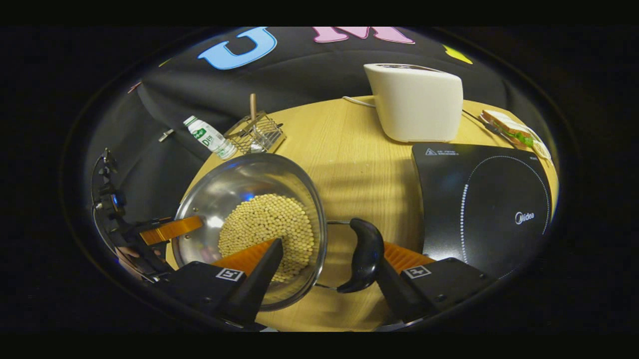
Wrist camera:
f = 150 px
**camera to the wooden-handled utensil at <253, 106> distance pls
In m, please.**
0.231 m

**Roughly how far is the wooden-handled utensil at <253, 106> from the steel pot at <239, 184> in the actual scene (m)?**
0.182 m

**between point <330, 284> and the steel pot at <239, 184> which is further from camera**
the steel pot at <239, 184>

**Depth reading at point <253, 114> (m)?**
0.244 m

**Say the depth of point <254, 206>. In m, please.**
0.210 m

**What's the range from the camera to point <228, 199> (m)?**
0.218 m

